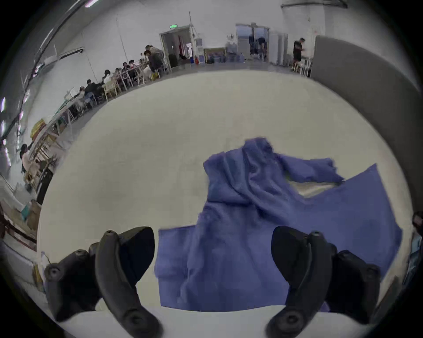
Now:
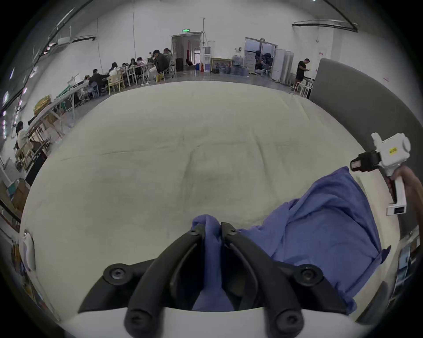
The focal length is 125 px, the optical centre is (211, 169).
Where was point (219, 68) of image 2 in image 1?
[213, 58]
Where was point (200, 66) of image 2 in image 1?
[194, 59]
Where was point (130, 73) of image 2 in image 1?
[125, 76]
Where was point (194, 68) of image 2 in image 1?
[189, 61]
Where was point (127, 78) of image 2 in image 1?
[122, 82]
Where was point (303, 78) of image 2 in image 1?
[301, 57]
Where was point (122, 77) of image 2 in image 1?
[117, 82]
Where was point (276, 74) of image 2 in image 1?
[272, 57]
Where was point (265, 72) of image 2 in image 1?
[261, 56]
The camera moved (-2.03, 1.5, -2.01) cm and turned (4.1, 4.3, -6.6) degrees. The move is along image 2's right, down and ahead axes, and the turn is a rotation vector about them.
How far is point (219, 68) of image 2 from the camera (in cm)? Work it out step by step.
In image 1: (213, 58)
Lens distortion: too large to triangulate
Depth by eye ≈ 443.3 cm
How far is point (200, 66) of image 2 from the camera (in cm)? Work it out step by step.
In image 1: (194, 59)
Lens distortion: too large to triangulate
Depth by eye ≈ 470.8 cm
